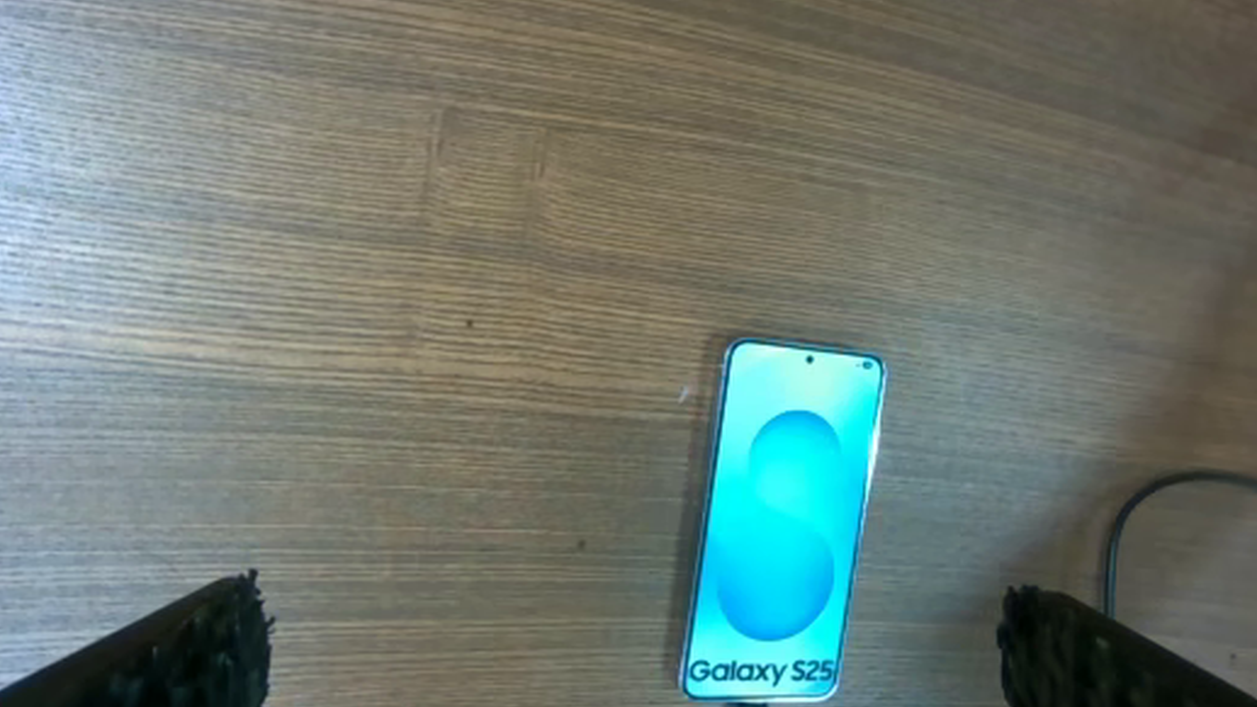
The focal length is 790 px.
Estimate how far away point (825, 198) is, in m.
0.32
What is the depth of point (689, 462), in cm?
31.1
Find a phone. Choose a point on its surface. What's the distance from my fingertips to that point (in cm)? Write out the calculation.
Where the fingertips would meet: pixel (642, 628), depth ≈ 9.5 cm
Phone: pixel (798, 419), depth ≈ 31.3 cm
Ahead = object depth − fingertip depth = 31.3 − 9.5 = 21.8 cm
Right of the fingertips ≈ 6.0 cm
Down from the fingertips ≈ -0.6 cm
Straight-line distance = √(ahead² + right² + down²) = √(21.8² + 6.0² + (-0.6)²) = 22.6 cm
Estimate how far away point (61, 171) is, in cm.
24.3
